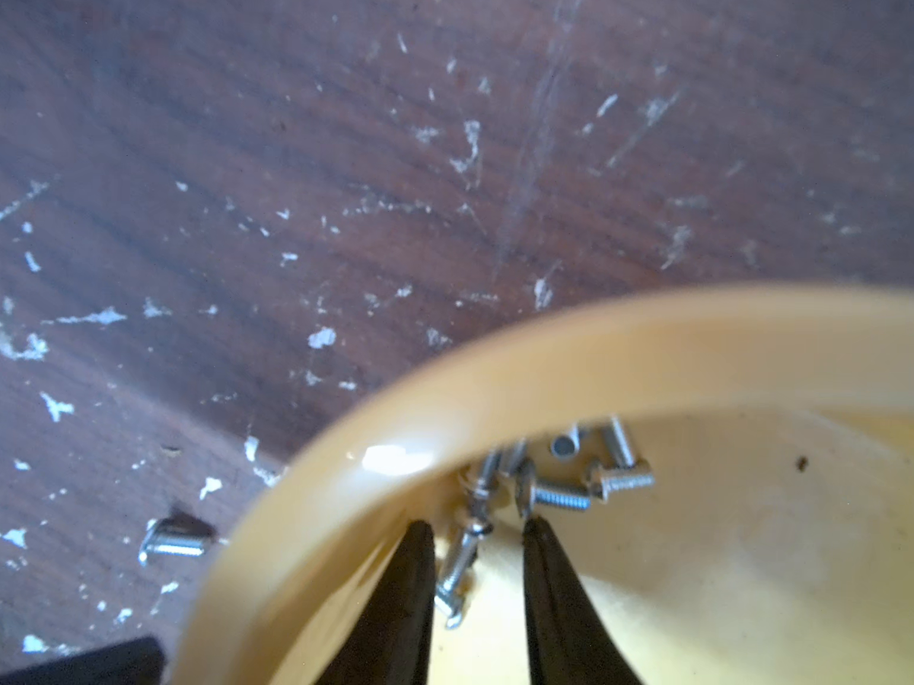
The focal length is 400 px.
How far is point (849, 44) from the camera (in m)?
0.069
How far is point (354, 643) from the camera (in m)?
0.062
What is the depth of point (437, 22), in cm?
8.1
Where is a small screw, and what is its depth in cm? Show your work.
Position in the image: (604, 481)
Opposite edges: (586, 486), (648, 464)
Span in the image = √((648 − 586)² + (486 − 464)²) = 66 px
Actual span ≈ 1.4 cm
Depth = focal length × actual span ÷ span in the image = 400 × 1.4 ÷ 66 = 8.5 cm
